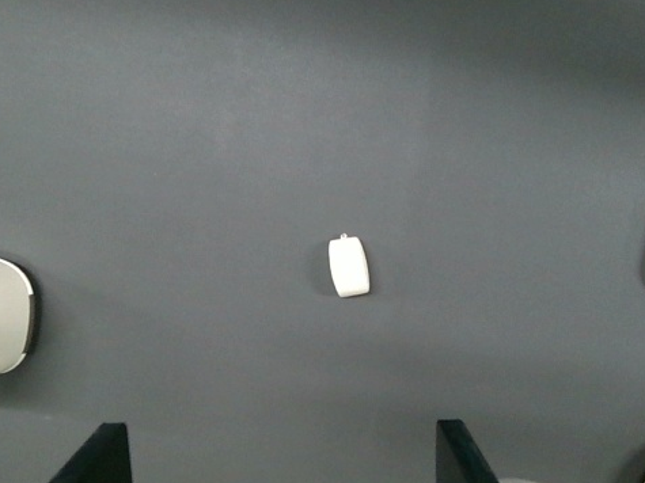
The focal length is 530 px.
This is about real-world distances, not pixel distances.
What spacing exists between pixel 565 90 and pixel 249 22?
0.341 meters

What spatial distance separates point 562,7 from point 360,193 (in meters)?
0.282

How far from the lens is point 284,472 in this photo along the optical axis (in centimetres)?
60.2

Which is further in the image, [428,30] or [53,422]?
[53,422]

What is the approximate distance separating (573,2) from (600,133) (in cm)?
13.8

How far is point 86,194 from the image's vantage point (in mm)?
587

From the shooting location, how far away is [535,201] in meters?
0.565

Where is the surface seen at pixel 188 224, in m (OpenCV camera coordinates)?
(-0.149, -0.019, 0.585)

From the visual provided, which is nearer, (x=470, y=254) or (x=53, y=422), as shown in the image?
(x=470, y=254)

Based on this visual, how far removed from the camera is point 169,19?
0.568 metres

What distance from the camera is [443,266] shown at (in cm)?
57.5

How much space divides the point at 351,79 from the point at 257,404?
37.6 centimetres

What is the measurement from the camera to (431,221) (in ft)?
1.877

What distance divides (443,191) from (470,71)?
12.9cm

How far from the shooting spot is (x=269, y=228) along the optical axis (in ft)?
1.907

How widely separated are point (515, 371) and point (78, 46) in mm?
599

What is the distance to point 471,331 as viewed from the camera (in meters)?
0.579

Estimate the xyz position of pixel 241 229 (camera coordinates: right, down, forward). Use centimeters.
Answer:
(-9.0, -1.2, 58.3)

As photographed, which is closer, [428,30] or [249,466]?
[428,30]

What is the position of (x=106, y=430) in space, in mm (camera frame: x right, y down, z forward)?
(-59, 52, 142)

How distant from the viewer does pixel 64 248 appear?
1.946 ft
